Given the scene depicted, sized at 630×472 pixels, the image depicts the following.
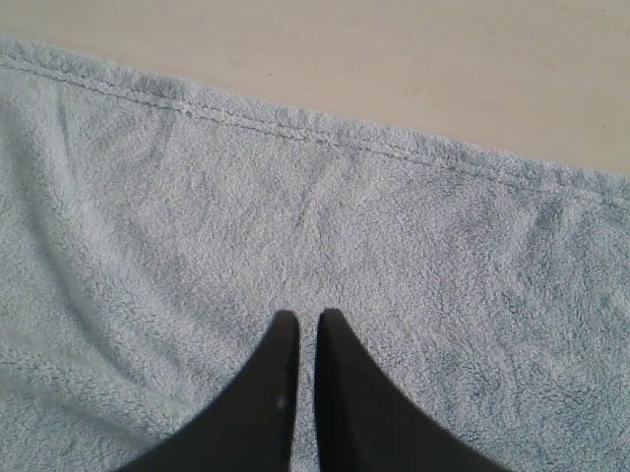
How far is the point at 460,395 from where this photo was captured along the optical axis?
25.9cm

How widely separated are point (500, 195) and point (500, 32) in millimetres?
132

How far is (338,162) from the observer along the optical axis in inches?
11.96

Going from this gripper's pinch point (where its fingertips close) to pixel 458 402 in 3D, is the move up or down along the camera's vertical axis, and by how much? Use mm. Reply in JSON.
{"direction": "down", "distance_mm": 66}

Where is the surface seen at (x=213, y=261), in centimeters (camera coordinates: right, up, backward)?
(-5.7, -2.5, -27.6)

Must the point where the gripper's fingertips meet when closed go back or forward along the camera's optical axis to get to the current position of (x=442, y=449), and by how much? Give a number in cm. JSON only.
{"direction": "back", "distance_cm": 5.5}

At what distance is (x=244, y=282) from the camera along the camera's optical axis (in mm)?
272

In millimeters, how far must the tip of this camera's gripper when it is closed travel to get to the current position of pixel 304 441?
150

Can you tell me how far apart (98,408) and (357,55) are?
266 millimetres

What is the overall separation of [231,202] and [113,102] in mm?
102

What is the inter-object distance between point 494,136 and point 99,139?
250 millimetres

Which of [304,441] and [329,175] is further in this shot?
[329,175]

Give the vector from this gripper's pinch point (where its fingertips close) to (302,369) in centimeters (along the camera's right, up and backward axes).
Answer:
(-0.5, -4.9, -13.8)

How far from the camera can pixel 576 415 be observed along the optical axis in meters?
0.259

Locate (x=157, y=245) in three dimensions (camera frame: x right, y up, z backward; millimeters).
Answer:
(-88, -16, -277)

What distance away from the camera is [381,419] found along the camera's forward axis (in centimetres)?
7.3

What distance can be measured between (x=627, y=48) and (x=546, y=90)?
80 mm

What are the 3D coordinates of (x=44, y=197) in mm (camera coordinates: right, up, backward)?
(-155, 11, -283)

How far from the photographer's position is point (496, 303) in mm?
277

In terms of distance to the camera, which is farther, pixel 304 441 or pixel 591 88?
pixel 591 88

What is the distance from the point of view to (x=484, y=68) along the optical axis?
0.341m

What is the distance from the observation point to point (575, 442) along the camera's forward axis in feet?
0.833

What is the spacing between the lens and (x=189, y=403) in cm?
24.7

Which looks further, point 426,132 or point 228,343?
point 426,132

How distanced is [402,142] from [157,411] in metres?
0.210
